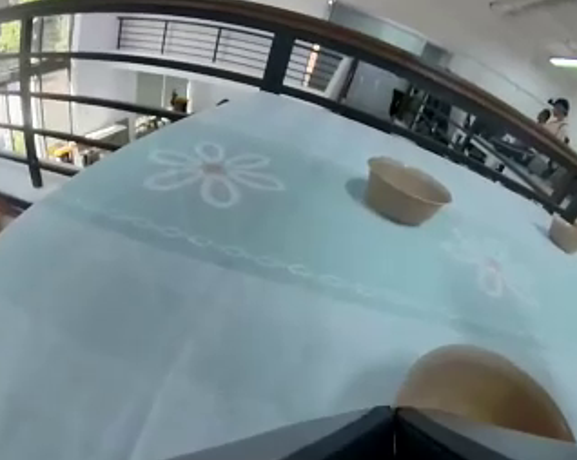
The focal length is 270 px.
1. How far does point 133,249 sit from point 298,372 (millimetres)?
147mm.
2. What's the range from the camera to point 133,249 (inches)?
8.0in.
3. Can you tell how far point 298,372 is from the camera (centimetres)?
14.3cm.
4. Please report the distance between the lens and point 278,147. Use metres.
0.424m.
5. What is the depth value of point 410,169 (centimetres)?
35.2cm.
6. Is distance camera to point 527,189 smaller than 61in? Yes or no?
Yes.
